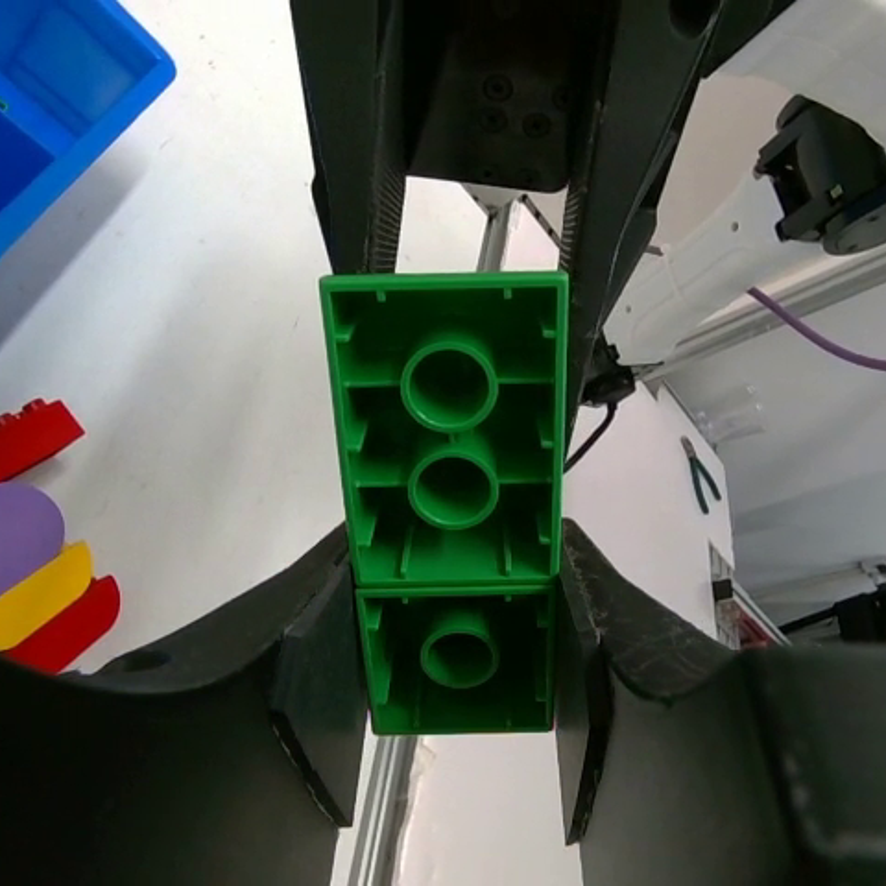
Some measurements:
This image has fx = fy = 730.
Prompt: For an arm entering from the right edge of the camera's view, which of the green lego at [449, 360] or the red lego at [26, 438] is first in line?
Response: the green lego

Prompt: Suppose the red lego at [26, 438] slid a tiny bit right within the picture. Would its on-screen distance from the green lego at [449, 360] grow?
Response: no

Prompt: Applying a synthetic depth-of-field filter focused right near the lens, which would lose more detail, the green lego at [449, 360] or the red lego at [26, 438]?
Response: the red lego

